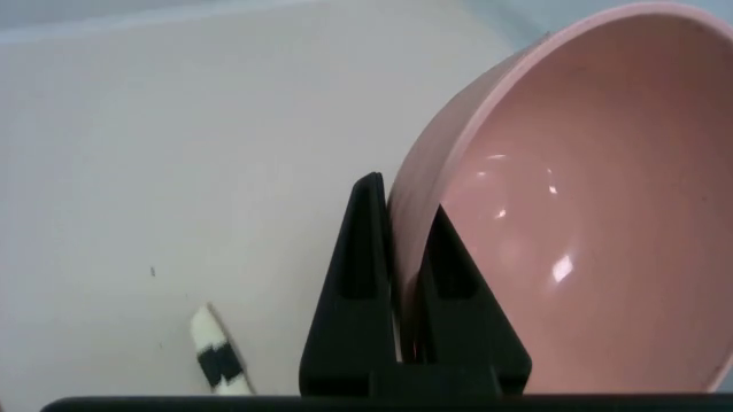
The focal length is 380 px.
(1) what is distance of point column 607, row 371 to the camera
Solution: 14.7 cm
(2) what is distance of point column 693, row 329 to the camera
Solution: 14.0 cm
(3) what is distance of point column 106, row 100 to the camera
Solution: 40.2 cm
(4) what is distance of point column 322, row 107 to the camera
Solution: 47.0 cm
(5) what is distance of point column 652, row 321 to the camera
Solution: 14.9 cm
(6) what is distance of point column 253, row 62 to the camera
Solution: 48.0 cm
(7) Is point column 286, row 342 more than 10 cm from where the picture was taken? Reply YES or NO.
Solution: YES
